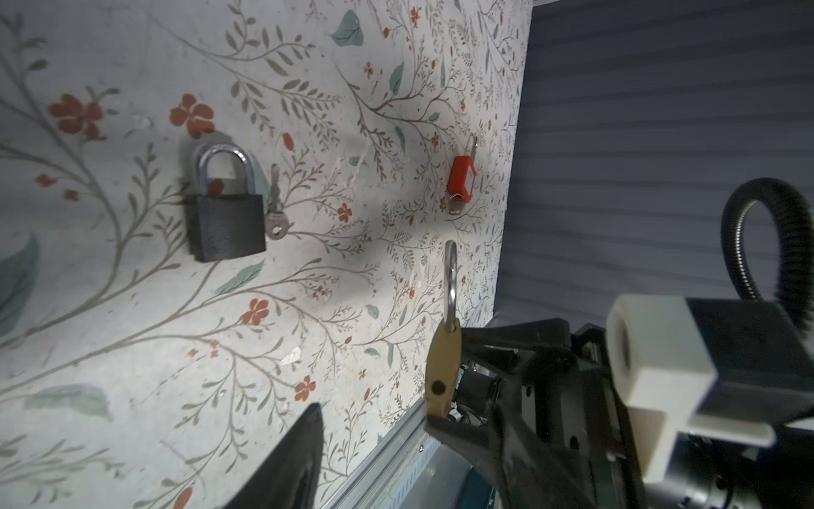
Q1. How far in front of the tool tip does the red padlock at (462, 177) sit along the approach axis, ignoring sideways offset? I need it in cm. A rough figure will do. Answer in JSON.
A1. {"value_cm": 30}

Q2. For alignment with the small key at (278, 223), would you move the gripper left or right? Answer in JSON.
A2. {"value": "left"}

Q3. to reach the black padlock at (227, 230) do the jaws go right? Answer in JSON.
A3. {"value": false}

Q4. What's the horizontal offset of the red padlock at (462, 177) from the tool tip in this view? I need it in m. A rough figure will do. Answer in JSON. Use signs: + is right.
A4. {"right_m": 0.08}

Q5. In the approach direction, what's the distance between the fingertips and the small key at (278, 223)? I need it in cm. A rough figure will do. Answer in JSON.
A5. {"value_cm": 10}

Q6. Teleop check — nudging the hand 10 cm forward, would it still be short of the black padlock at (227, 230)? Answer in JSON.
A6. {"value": false}

